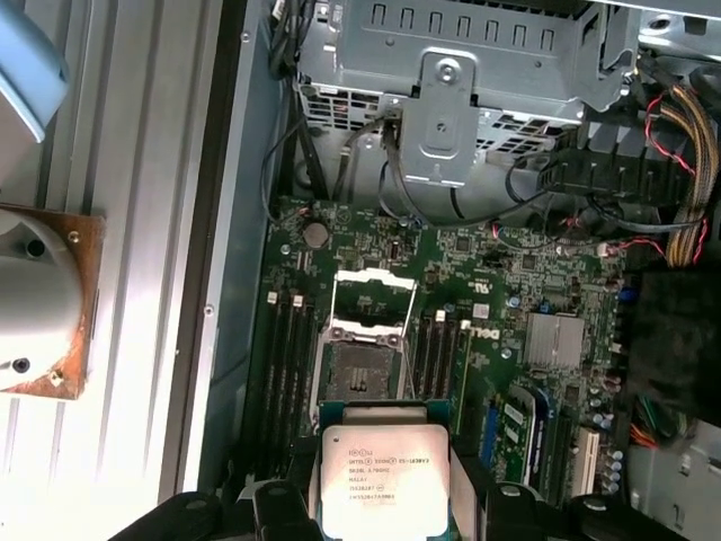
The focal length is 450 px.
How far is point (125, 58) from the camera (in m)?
0.39
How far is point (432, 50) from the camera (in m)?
0.29
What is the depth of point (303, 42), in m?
0.29
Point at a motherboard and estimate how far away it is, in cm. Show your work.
Location: (491, 320)
Opposite edges: (254, 336), (610, 373)
Span in the image = sqrt((610 - 254)^2 + (373 - 336)^2) = 358 px
Physical span: about 30.3 cm
Distance = focal length * physical span / span in the image = 450 * 30.3 / 358 = 38.1 cm
